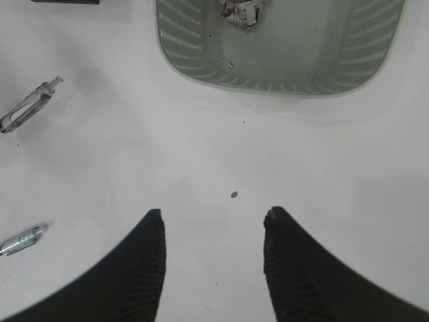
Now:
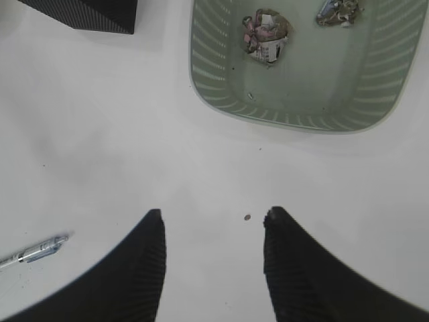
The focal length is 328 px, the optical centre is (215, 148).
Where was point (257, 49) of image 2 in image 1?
[233, 12]
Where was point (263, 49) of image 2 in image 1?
[240, 11]
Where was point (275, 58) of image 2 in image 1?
[255, 21]
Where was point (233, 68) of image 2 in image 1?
[210, 35]
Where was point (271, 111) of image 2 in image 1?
[253, 80]
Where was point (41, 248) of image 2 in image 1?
[20, 240]
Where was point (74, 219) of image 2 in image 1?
[52, 207]
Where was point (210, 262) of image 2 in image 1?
[199, 242]
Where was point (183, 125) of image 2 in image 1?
[160, 101]
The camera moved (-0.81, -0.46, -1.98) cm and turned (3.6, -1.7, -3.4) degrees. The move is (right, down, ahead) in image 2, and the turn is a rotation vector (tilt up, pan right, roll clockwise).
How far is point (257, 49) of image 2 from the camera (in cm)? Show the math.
Match in image 1: (233, 12)
Lens distortion: small
With the camera's turn undone = (233, 12) rotated by (-3.6, 1.7, 3.4) degrees = (250, 37)
Disparity in y = 37 - 49 = -12 px
Pixels from centre = 37 - 148 = -111 px
Depth = (focal length * move down - pixels from centre * move ahead) / disparity = (328 * (-0.46) - (-111) * (-1.98)) / (-12) = (-150.88 - 219.78) / (-12) = -370.66 / (-12) = 30.9 cm
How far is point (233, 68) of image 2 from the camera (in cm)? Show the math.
Match in image 1: (210, 35)
Lens distortion: small
With the camera's turn undone = (210, 35) rotated by (-3.6, 1.7, 3.4) degrees = (226, 58)
Disparity in y = 58 - 68 = -10 px
Pixels from centre = 58 - 148 = -90 px
Depth = (focal length * move down - pixels from centre * move ahead) / disparity = (328 * (-0.46) - (-90) * (-1.98)) / (-10) = (-150.88 - 178.2) / (-10) = -329.08 / (-10) = 32.9 cm
